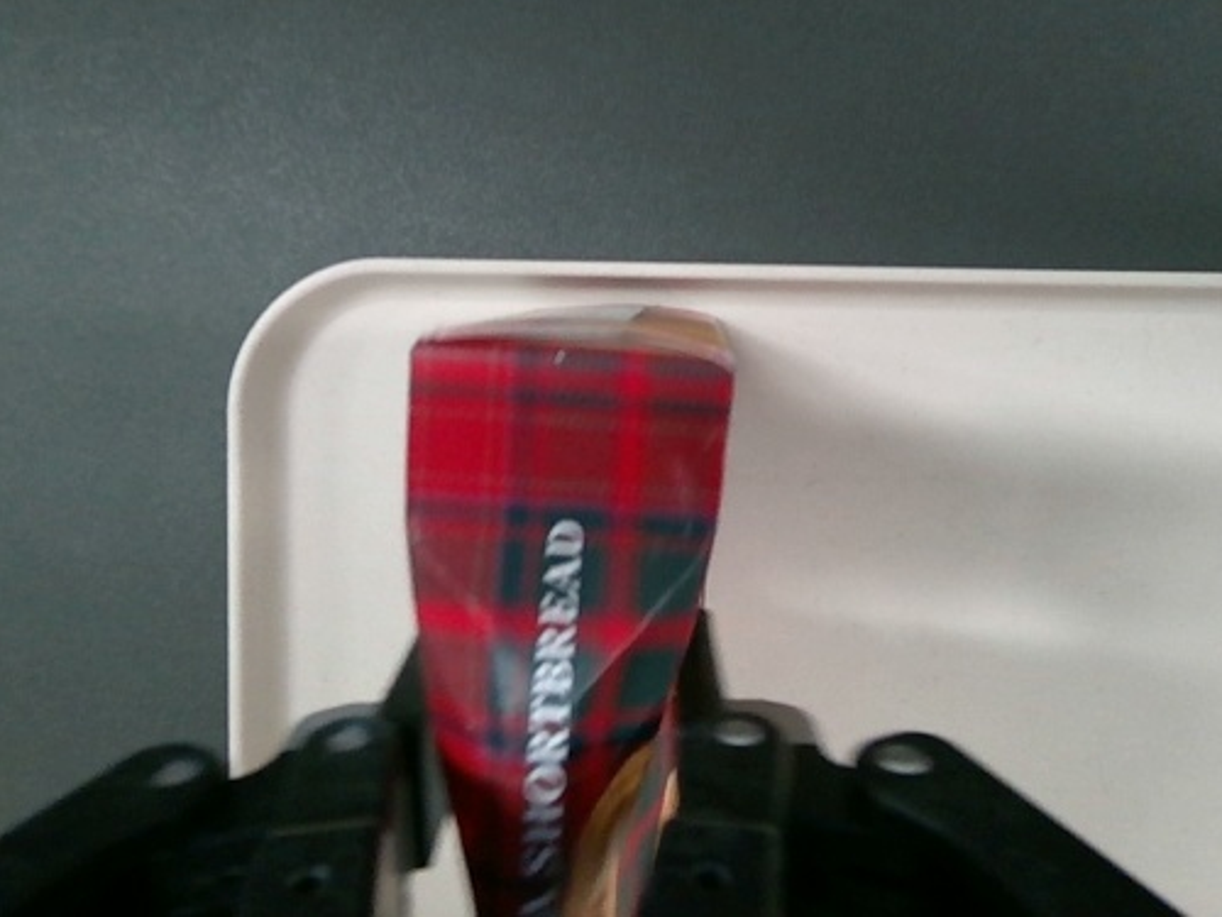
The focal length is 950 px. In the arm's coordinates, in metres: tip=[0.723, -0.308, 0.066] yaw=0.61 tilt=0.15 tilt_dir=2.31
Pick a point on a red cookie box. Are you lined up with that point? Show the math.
Red cookie box: at (568, 578)
Spot straight below the gripper: (557, 646)
Error right in the image ≈ 0.006 m
Error up in the image ≈ 0.024 m
Image right, in the arm's axes = (cos(yaw), sin(yaw)) = (cos(0.61), sin(0.61)) = (0.820, 0.573)
Image up, in the arm's axes = (-sin(yaw), cos(yaw)) = (-0.573, 0.820)
Move = error right · image right + error up · image up = 0.006 · (0.820, 0.573) + 0.024 · (-0.573, 0.820) = (-0.009, 0.023) m
Target = tip + move = (0.723, -0.308) + (-0.009, 0.023) = (0.714, -0.285) m
Length of the move = √((-0.009)² + 0.023²) = 0.025 m
Lined up (within 0.02 m)? 0.025 ≥ 0.02, so no
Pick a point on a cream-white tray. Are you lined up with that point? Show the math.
Cream-white tray: at (1013, 526)
Spot straight below the gripper: (557, 646)
Error right in the image ≈ 0.101 m
Error up in the image ≈ 0.007 m
Image right, in the arm's axes = (cos(yaw), sin(yaw)) = (cos(0.61), sin(0.61)) = (0.820, 0.573)
Image up, in the arm's axes = (-sin(yaw), cos(yaw)) = (-0.573, 0.820)
Move = error right · image right + error up · image up = 0.101 · (0.820, 0.573) + 0.007 · (-0.573, 0.820) = (0.079, 0.064) m
Target = tip + move = (0.723, -0.308) + (0.079, 0.064) = (0.802, -0.244) m
Length of the move = √(0.079² + 0.064²) = 0.102 m
Lined up (within 0.02 m)? 0.102 ≥ 0.02, so no
